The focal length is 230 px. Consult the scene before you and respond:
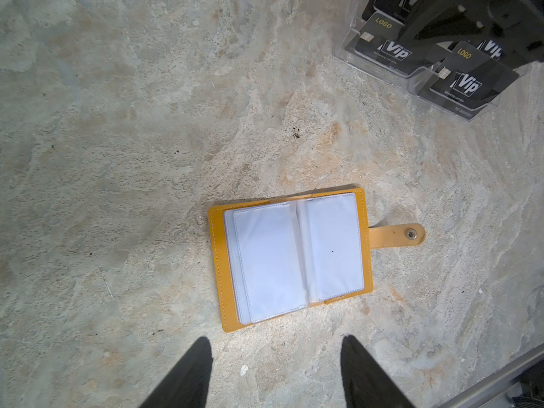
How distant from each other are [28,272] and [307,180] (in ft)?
0.755

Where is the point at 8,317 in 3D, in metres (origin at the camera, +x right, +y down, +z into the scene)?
(-0.188, 0.076, 0.163)

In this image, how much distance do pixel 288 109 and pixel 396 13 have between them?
118 mm

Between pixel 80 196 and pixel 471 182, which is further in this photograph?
pixel 471 182

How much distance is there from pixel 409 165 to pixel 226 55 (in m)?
0.219

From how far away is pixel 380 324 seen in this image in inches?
9.33

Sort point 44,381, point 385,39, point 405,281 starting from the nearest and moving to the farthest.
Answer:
1. point 44,381
2. point 385,39
3. point 405,281

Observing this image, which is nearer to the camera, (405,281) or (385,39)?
(385,39)

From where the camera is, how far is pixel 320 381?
21.7 cm

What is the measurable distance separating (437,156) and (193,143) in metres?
0.273

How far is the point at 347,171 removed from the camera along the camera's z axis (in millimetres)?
237

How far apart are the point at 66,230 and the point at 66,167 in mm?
45

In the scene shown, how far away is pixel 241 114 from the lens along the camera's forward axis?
213 millimetres

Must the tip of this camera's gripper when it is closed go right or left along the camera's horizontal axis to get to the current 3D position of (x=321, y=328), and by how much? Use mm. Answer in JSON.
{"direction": "right", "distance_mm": 46}

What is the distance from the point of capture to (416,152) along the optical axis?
0.855ft

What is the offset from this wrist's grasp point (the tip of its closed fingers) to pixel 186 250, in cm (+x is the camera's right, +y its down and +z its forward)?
(-7.5, -1.7, 10.3)

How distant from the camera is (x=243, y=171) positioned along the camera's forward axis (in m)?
0.211

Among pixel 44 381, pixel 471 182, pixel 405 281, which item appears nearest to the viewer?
pixel 44 381

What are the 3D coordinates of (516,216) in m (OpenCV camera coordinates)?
(0.329, 0.016, 0.297)

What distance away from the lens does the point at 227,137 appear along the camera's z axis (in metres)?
0.209

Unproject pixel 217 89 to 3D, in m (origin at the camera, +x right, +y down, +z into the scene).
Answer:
(-0.049, -0.095, 0.209)

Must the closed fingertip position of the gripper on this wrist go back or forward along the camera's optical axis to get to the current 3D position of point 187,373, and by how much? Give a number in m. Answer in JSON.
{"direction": "back", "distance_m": 0.022}

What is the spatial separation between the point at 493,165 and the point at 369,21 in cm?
24.3

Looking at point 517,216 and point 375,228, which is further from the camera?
point 517,216

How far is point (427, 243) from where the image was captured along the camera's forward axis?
0.258 meters

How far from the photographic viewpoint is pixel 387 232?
0.232 meters

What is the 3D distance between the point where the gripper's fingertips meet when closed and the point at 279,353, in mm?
140
